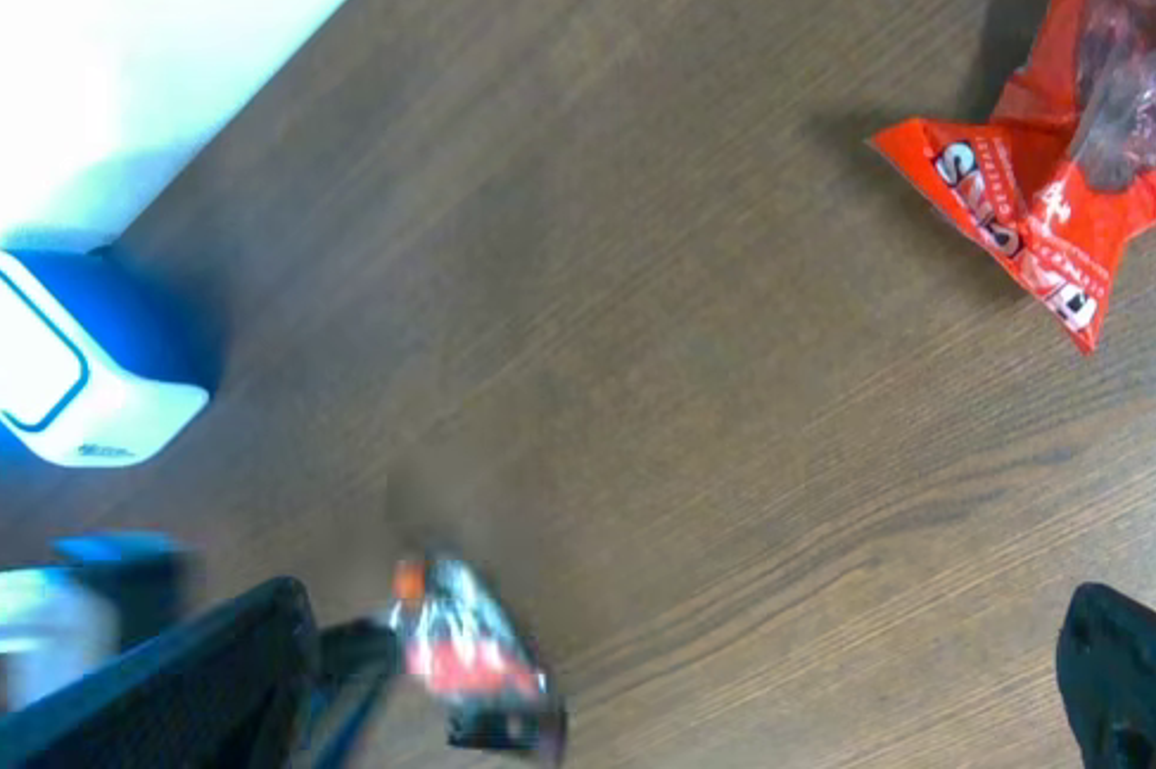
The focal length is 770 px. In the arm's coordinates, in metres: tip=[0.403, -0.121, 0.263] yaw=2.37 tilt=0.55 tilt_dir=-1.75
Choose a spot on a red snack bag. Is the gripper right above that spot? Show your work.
Red snack bag: at (1109, 117)
Going straight down, the gripper lands at: (882, 428)
Gap right in the image ≈ 0.087 m
Gap up in the image ≈ 0.123 m
Image right, in the arm's axes = (cos(yaw), sin(yaw)) = (cos(2.37), sin(2.37)) = (-0.717, 0.697)
Image up, in the arm's axes = (-sin(yaw), cos(yaw)) = (-0.697, -0.717)
Move = gap right · image right + gap up · image up = 0.087 · (-0.717, 0.697) + 0.123 · (-0.697, -0.717) = (-0.148, -0.028) m
Goal = tip + move = (0.403, -0.121) + (-0.148, -0.028) = (0.255, -0.149) m
Distance to move = √((-0.148)² + (-0.028)²) = 0.151 m
Lined up (within 0.02 m)? 0.151 ≥ 0.02, so no
